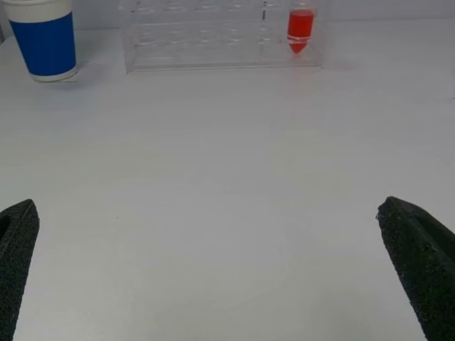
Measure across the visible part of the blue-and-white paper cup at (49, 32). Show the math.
Real size ≈ 6.5 cm
Endpoints: (15, 35), (73, 31)
Size in the image = sqrt((73 - 15)^2 + (35 - 31)^2) = 58 px
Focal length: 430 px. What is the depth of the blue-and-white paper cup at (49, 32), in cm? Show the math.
Depth = focal length * real size / size in the image = 430 * 6.5 / 58 = 48.2 cm
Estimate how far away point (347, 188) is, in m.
0.333
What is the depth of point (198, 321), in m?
0.250
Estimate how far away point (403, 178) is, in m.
0.339
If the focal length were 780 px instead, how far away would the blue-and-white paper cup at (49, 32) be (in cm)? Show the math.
Depth = focal length * real size / size in the image = 780 * 6.5 / 58 = 87.4 cm
